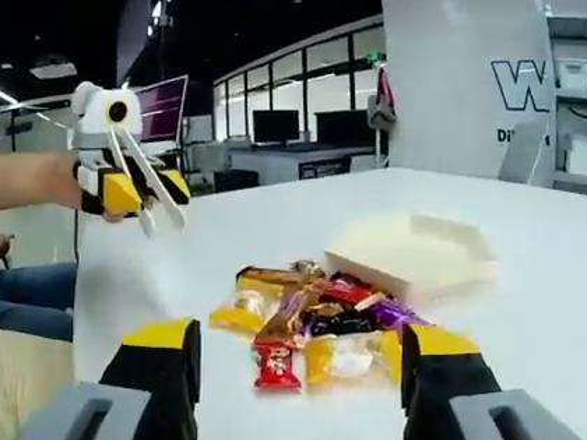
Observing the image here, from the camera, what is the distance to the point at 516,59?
1.71 meters

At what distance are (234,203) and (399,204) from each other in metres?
0.38

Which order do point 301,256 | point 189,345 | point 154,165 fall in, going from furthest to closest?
point 301,256 → point 154,165 → point 189,345

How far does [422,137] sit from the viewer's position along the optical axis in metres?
2.50

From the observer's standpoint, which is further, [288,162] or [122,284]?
[288,162]

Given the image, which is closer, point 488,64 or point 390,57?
point 488,64

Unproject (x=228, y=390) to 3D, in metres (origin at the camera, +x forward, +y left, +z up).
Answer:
(0.174, 0.044, -0.117)

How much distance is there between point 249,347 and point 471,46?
2.89 metres

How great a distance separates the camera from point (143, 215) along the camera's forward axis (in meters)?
0.20

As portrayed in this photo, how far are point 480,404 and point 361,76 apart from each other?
404.2cm

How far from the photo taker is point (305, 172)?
2.42 meters

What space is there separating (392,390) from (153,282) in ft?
0.92

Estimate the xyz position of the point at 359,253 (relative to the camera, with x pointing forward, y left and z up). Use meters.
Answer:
(0.382, -0.087, -0.045)

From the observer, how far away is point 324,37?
366.0 cm

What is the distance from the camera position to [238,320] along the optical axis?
9.46 inches

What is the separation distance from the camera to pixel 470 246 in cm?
34.1

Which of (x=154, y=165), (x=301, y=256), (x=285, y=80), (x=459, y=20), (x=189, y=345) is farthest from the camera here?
(x=285, y=80)

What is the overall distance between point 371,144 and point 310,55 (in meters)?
2.09

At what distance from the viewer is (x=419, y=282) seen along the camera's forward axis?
0.25 metres

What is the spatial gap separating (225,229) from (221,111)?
5.11m

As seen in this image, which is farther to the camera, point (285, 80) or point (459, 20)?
point (285, 80)

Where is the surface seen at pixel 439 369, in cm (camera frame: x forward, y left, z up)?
(7.3, -4.3, -4.6)

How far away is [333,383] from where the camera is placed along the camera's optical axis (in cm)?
17.9
